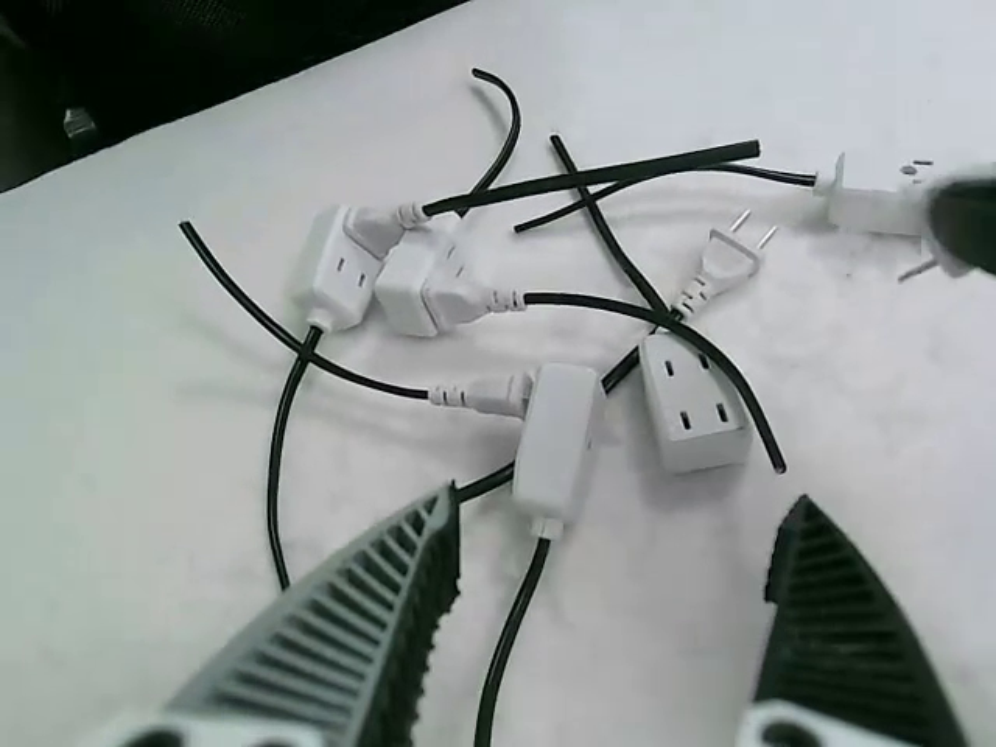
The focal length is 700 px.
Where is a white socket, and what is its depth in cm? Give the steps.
Pixel: (693, 405)
Edge pixels: (682, 343), (711, 467)
Size in pixels = √((711 − 682)² + (467 − 343)²) = 127 px
Physical size ≈ 4.4 cm
Depth = focal length × physical size / size in pixels = 700 × 4.4 / 127 = 24.3 cm
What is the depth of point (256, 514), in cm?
26.6
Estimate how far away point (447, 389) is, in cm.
25.1
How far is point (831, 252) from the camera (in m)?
0.275
